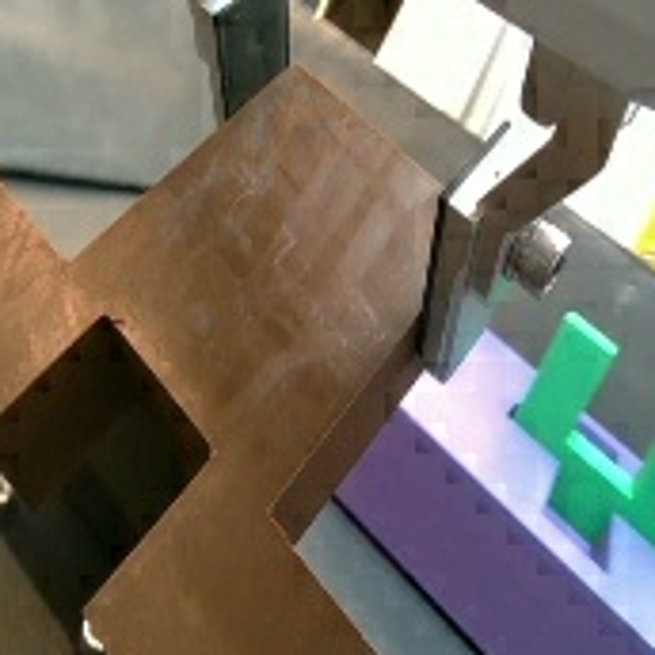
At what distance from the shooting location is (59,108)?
0.399 metres

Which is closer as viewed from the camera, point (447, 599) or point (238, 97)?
point (238, 97)

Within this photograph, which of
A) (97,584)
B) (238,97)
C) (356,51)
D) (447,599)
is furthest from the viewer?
(356,51)

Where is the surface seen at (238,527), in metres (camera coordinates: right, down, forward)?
(-0.016, 0.026, 0.103)

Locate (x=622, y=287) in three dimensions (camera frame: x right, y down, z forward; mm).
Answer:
(259, -26, 527)

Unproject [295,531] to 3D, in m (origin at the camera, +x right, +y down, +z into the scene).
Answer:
(-0.007, 0.032, 0.122)

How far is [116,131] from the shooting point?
442 mm

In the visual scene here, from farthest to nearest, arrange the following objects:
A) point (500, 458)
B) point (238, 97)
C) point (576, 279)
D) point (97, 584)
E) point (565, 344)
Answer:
point (576, 279)
point (565, 344)
point (500, 458)
point (97, 584)
point (238, 97)

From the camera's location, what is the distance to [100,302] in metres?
0.122

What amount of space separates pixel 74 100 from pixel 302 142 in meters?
0.328

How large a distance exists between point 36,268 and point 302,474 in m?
0.066

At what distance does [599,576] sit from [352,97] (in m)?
0.458

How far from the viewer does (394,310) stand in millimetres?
124

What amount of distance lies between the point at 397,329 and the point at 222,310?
1.42 inches

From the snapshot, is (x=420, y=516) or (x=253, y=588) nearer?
(x=253, y=588)

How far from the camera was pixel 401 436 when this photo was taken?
27.9 cm

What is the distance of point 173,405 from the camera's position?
0.116m

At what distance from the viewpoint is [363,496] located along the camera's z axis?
29.0cm

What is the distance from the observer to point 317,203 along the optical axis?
13.5 cm

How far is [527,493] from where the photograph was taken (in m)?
0.283

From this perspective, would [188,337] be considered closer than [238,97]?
Yes

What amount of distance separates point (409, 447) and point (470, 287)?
16.6 cm
